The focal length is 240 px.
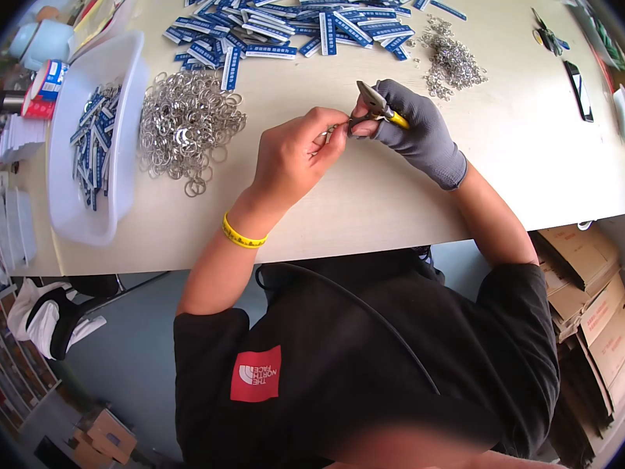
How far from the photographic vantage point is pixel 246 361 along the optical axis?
8.96 inches

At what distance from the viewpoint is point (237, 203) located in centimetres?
26.7

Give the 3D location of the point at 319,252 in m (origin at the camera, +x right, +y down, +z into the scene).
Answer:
(0.010, 0.024, 0.332)

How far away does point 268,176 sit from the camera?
228 mm

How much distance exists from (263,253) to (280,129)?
0.178m

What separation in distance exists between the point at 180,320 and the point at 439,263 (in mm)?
1199

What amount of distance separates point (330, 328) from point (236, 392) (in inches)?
4.81

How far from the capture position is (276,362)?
0.721 feet

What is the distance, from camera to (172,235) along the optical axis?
33.6 cm

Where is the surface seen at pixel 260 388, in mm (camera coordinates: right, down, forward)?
(-52, 151, 198)

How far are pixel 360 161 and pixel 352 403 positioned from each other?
0.894ft

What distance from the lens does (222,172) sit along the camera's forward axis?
12.19 inches

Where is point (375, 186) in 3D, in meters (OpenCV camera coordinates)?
(0.082, -0.063, 0.303)

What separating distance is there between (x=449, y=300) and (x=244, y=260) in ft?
0.838

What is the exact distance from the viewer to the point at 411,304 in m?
0.245

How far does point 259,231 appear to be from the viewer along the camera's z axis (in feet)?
0.863

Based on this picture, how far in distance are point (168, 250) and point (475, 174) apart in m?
0.456

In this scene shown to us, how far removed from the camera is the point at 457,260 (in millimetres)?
1135
